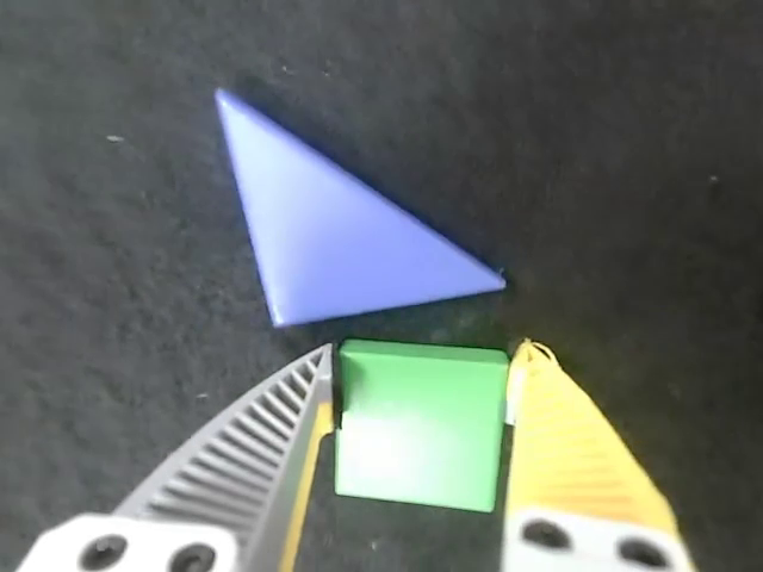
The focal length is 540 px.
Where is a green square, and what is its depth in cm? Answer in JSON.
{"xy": [417, 430], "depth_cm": 11.1}
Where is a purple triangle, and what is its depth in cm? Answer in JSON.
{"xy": [335, 238], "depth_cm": 10.6}
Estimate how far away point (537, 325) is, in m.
0.11
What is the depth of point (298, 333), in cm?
11.6
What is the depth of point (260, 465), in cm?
8.9
